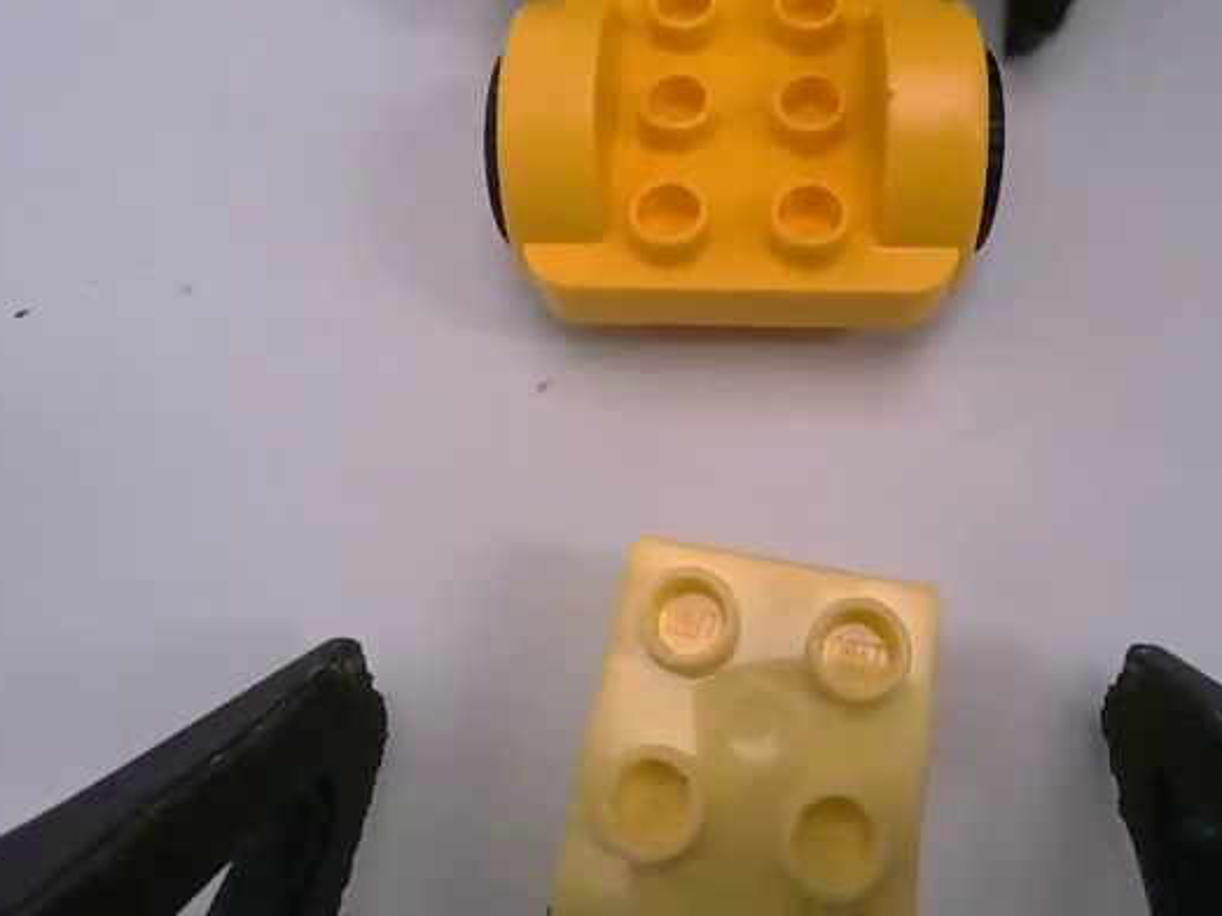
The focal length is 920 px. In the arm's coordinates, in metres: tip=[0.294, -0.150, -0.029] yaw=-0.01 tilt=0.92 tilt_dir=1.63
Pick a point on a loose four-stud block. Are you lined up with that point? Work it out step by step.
Loose four-stud block: pixel (765, 718)
Spot straight below the gripper: (739, 694)
Error right in the picture ≈ 0.003 m
Error up in the picture ≈ -0.004 m
Picture right, in the arm's axes = (cos(yaw), sin(yaw)) = (cos(-0.01), sin(-0.01)) = (1.000, -0.010)
Picture up, in the arm's axes = (-sin(yaw), cos(yaw)) = (0.010, 1.000)
Move = error right × picture right + error up × picture up = 0.003 × (1.000, -0.010) + (-0.004) × (0.010, 1.000) = (0.003, -0.004) m
New position = tip + move = (0.294, -0.150) + (0.003, -0.004) = (0.297, -0.154) m
Distance to move = √(0.003² + (-0.004)²) = 0.005 m
Lined up (within 0.02 m)? 0.005 < 0.02, so yes
